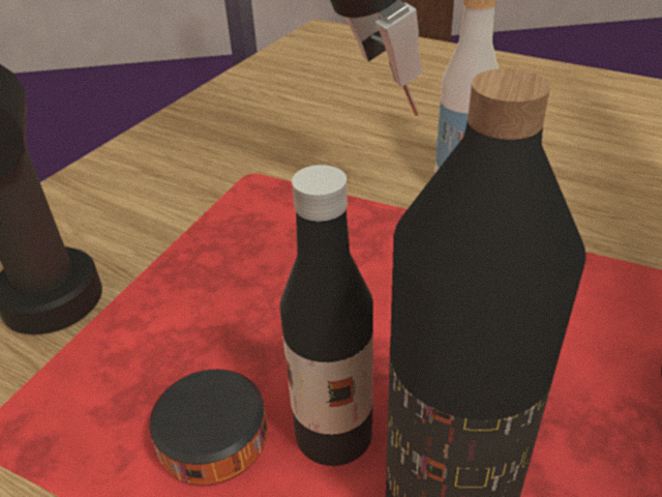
Q: Next, the distance between the can @ x=209, y=427 and the point at x=39, y=96.
A: 248.0 centimetres.
Q: Work out how far the bottle @ x=327, y=325 is from the camera's viewpoint.
A: 38.2 centimetres.
Q: the camera and the point at x=191, y=448 more than 27 centimetres apart? (yes/no)
A: Yes.
